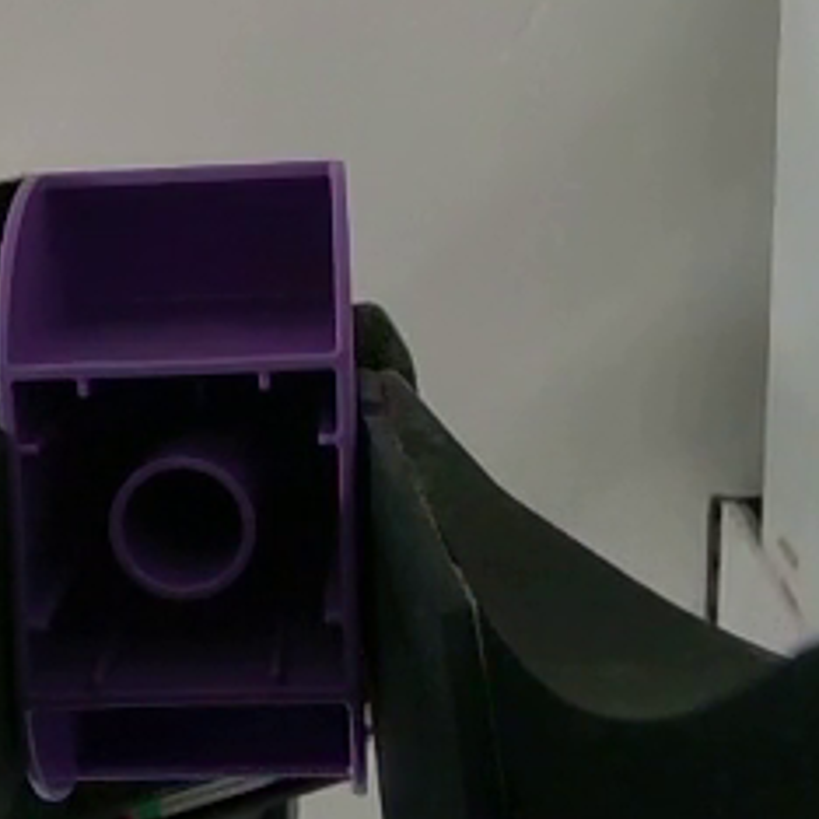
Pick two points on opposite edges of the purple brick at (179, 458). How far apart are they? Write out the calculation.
True size ~ 5.7 cm
Endpoints: (165, 172), (196, 773)
Size in pixels = sqrt((196 - 165)**2 + (773 - 172)**2) = 602 px
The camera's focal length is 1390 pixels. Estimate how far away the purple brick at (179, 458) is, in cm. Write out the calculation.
Distance = focal length * true size / size in pixels = 1390 * 5.7 / 602 = 13.2 cm
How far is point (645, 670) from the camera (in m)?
0.071
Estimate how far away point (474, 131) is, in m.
0.697
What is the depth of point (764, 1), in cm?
67.2
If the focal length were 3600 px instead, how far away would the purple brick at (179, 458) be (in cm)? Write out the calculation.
Distance = focal length * true size / size in pixels = 3600 * 5.7 / 602 = 34.1 cm
